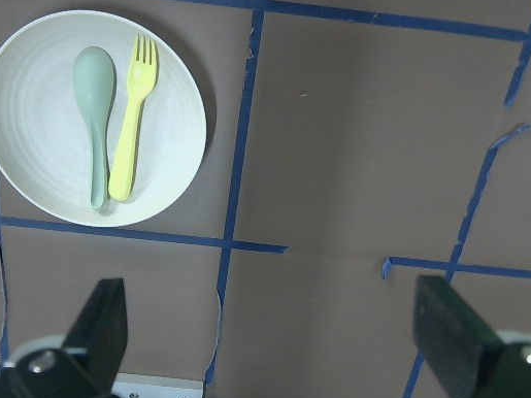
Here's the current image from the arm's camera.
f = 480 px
To aim the arm at the spoon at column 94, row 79, jog it 141 millimetres left and 62 millimetres up.
The TCP must translate sideways to align with the fork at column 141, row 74, by 100 millimetres left.
For the fingertips to be even with the fork, the arm must advance 285 millimetres.
